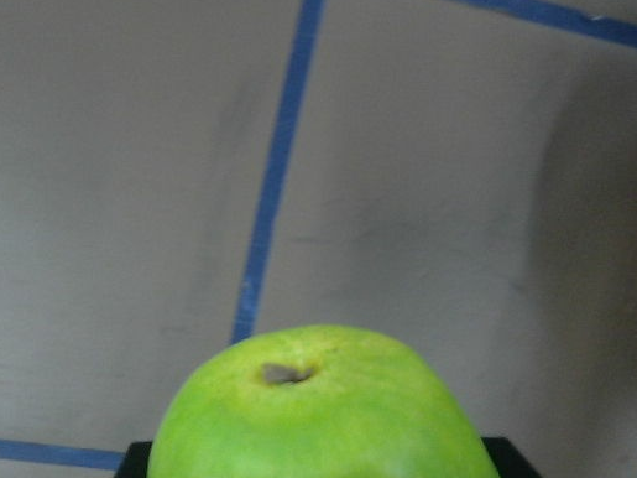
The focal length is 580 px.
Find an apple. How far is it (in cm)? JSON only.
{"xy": [311, 436], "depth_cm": 12.9}
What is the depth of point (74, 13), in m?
0.234
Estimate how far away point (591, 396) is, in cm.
29.9
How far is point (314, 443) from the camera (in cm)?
12.7
